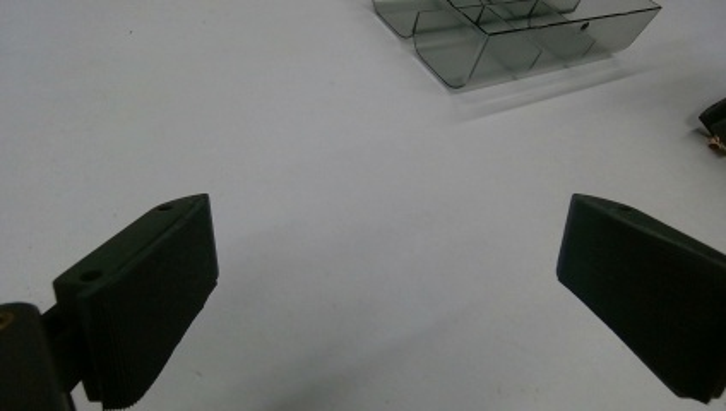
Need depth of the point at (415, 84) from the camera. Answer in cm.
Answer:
roughly 24.2 centimeters
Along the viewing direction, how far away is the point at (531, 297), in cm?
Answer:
roughly 16.2 centimeters
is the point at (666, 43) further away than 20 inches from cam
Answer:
no
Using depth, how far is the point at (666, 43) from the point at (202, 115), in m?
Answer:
roughly 0.433 meters
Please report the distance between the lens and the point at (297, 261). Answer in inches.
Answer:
roughly 6.0 inches
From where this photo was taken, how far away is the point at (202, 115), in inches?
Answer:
roughly 7.6 inches
